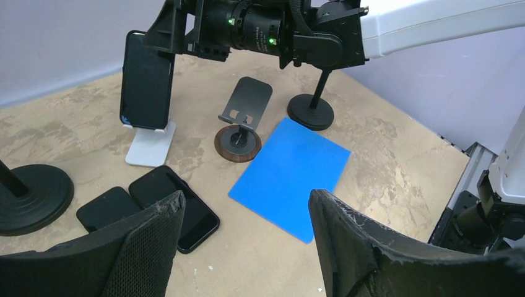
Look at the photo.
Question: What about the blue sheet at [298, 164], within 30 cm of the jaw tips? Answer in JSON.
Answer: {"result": false}

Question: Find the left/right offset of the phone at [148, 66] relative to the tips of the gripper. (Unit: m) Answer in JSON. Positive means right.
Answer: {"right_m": -0.179}

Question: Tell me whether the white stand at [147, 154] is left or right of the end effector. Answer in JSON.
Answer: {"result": "left"}

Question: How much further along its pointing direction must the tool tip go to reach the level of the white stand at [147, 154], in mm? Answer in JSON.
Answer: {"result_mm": 230}

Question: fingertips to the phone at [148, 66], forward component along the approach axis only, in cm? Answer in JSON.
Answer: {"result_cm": 29.9}

